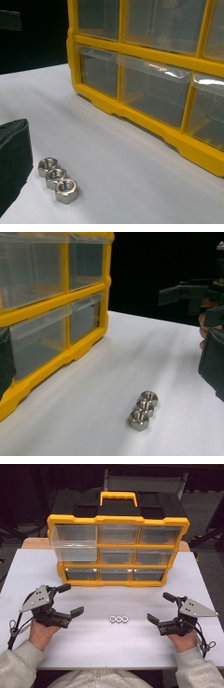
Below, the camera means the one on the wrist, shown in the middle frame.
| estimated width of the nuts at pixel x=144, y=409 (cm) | 2.4 |
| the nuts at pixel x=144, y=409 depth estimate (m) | 0.255 |
